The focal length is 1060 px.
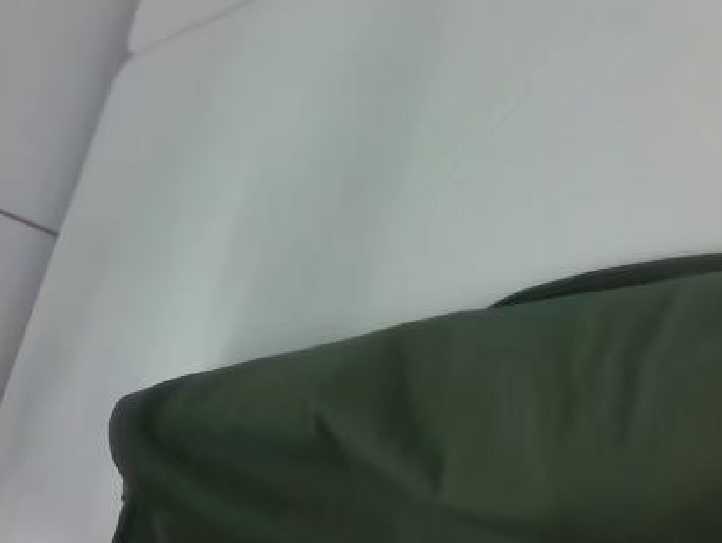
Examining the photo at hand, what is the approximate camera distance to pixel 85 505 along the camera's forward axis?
66.0 centimetres

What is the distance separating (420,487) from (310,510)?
0.210 ft

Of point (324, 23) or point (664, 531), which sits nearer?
point (664, 531)

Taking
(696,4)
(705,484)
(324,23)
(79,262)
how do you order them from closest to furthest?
(705,484), (696,4), (324,23), (79,262)

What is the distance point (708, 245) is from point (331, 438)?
17.5 cm

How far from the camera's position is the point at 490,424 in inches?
15.26

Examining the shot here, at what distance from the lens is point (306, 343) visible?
0.517 m

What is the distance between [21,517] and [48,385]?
3.93 inches

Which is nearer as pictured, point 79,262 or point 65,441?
point 65,441

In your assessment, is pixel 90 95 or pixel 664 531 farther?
pixel 90 95

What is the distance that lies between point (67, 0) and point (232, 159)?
330mm

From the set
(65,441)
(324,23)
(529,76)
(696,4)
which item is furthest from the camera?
(65,441)

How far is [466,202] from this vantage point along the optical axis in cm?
45.3

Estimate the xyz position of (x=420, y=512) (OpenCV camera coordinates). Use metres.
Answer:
(0.022, 0.091, 0.400)

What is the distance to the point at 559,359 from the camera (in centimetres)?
37.5

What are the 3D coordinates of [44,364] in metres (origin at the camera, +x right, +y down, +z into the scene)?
(-0.241, 0.071, 0.803)

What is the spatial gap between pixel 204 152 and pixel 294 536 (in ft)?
1.054

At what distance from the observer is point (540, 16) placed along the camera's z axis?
0.458 metres

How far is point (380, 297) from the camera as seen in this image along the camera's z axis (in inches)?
18.85

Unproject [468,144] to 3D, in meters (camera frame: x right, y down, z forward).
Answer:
(0.047, -0.055, 0.466)

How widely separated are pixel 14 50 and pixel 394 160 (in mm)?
487

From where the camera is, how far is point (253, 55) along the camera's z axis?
682 millimetres

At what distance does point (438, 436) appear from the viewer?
16.07 inches
